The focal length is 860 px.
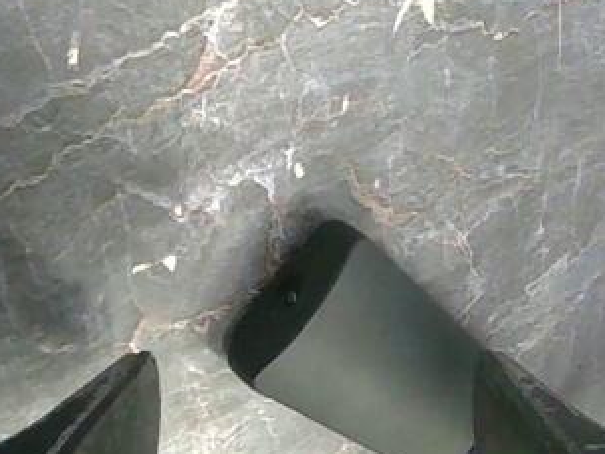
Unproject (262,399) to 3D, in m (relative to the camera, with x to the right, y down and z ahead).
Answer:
(-0.009, 0.038, 0.188)

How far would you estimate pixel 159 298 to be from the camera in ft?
0.517

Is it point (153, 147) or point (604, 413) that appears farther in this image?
point (604, 413)

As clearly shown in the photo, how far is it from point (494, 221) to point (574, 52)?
0.046 metres

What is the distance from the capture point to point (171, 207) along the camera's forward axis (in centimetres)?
15.1

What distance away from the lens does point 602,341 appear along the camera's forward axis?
296 millimetres

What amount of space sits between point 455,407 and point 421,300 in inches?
1.58

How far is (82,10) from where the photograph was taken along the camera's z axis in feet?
0.414

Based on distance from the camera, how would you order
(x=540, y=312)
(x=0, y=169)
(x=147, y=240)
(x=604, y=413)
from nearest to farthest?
(x=0, y=169)
(x=147, y=240)
(x=540, y=312)
(x=604, y=413)

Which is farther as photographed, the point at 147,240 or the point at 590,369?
the point at 590,369

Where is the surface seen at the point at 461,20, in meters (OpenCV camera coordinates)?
(0.033, -0.043, 0.180)

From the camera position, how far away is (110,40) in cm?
13.1

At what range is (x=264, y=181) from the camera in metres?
0.163

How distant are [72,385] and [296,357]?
43 millimetres

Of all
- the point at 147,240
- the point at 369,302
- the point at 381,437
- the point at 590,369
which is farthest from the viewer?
the point at 590,369

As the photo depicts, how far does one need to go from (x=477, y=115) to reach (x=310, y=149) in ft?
0.163

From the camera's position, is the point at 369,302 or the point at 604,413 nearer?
the point at 369,302

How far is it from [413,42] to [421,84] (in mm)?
10

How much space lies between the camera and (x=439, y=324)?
7.97 inches

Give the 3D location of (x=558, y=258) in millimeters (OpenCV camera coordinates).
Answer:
(75, 10, 249)

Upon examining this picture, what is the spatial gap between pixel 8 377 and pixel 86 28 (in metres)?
0.059

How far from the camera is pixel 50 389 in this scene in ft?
0.492

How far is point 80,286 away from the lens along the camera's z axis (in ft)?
0.477
